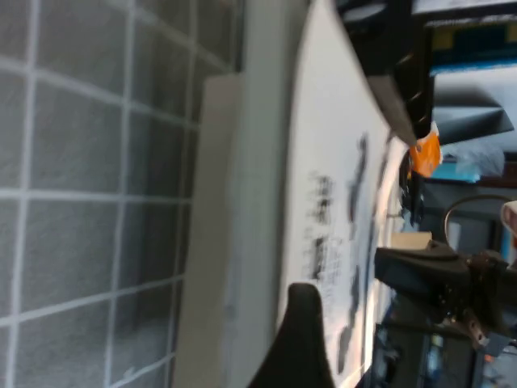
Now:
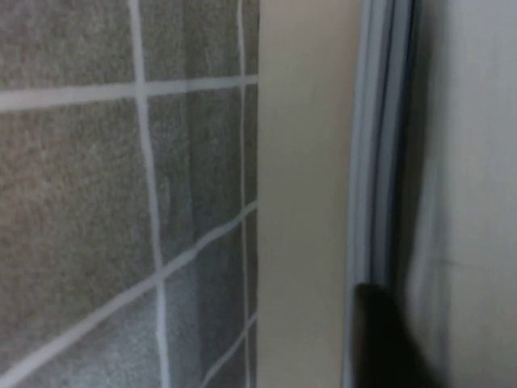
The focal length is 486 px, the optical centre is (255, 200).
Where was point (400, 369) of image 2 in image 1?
on the gripper
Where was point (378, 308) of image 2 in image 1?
on the gripper
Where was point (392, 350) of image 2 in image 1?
on the gripper
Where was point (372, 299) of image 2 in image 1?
on the gripper
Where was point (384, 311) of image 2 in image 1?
on the gripper
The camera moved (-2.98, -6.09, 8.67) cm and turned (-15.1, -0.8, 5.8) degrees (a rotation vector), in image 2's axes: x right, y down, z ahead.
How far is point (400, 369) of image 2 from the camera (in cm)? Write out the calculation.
Match in image 1: it moves with the camera, so can't triangulate
Estimated depth ≈ 7.6 cm
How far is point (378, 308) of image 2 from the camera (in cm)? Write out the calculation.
Match in image 1: it moves with the camera, so can't triangulate
Estimated depth ≈ 9.8 cm
